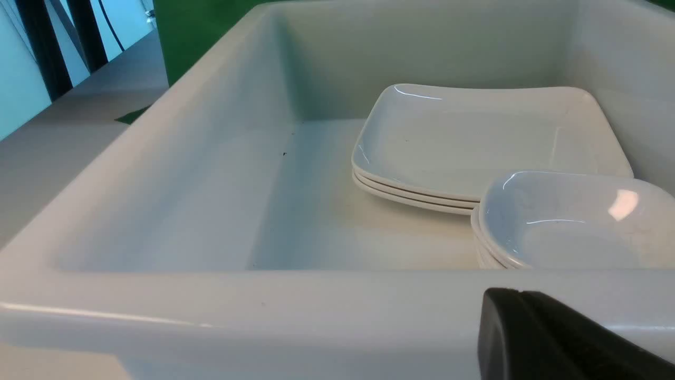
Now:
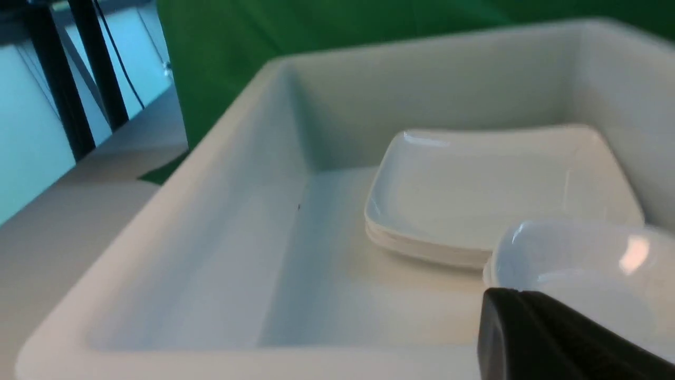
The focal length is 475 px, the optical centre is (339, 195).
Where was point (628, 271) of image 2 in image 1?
[617, 218]
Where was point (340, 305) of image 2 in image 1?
[324, 249]
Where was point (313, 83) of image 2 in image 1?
[303, 27]
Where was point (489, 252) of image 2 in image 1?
[477, 201]
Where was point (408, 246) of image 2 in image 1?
[395, 193]
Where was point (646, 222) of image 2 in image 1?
[632, 181]
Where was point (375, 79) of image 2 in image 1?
[368, 27]
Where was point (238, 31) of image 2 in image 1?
out of view
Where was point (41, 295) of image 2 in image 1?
[12, 230]
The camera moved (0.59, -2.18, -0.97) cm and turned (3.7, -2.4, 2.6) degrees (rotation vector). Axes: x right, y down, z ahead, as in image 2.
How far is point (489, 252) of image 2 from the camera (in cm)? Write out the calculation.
Same point in image 1: (477, 201)
Lens distortion: small
Corrected for the turn = (477, 201) rotated by (-3.7, 2.4, -2.6) degrees = (500, 225)
Shift in y = 225 - 252 = -27 px
Pixels from centre = 225 - 195 = 30 px
Depth = (focal length * move down - pixels from centre * move ahead) / shift = (475 * (-2.18) - 30 * (-0.97)) / (-27) = (-1035.5 - (-29.1)) / (-27) = -1006.4 / (-27) = 37.3 cm
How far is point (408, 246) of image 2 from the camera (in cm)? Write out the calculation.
Same point in image 1: (395, 193)
Lens distortion: small
Corrected for the turn = (395, 193) rotated by (-3.7, 2.4, -2.6) degrees = (416, 221)
Shift in y = 221 - 246 = -25 px
Pixels from centre = 221 - 195 = 26 px
Depth = (focal length * move down - pixels from centre * move ahead) / shift = (475 * (-2.18) - 26 * (-0.97)) / (-25) = (-1035.5 - (-25.22)) / (-25) = -1010.28 / (-25) = 40.4 cm
